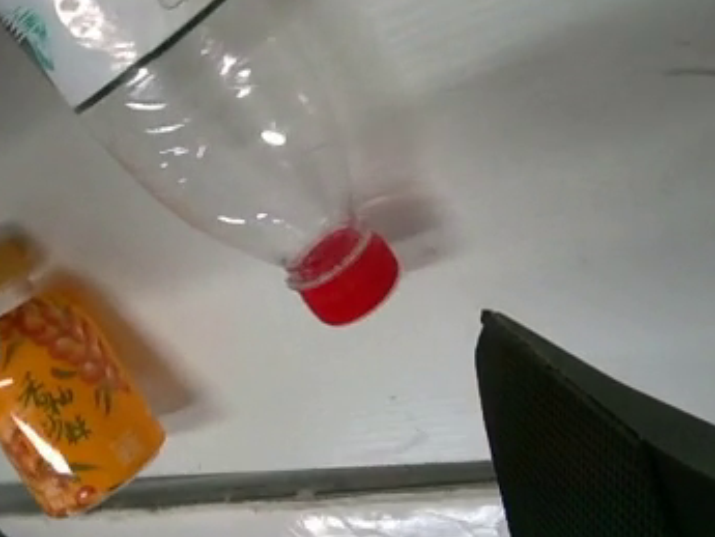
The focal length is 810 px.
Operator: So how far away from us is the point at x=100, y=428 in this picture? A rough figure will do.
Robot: Approximately 34 cm.
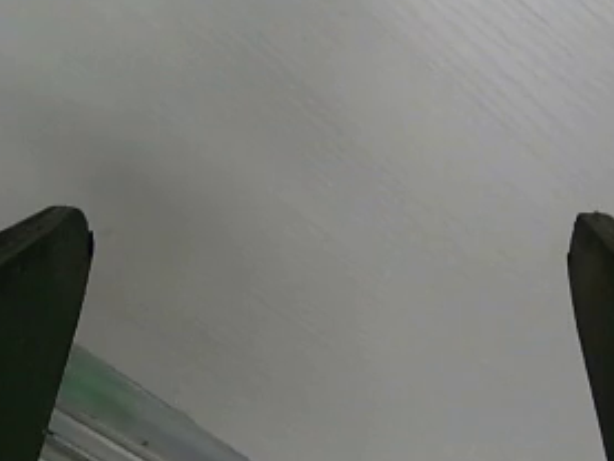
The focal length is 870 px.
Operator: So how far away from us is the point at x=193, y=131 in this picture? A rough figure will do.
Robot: Approximately 34 cm.
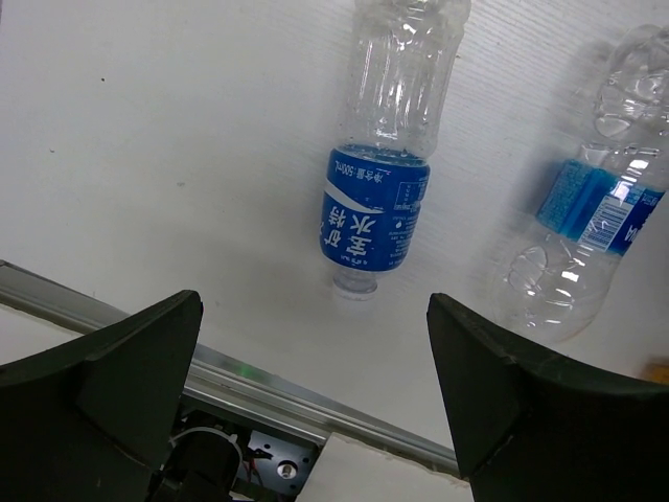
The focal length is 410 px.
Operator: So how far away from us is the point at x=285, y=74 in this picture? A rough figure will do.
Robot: Approximately 28 cm.
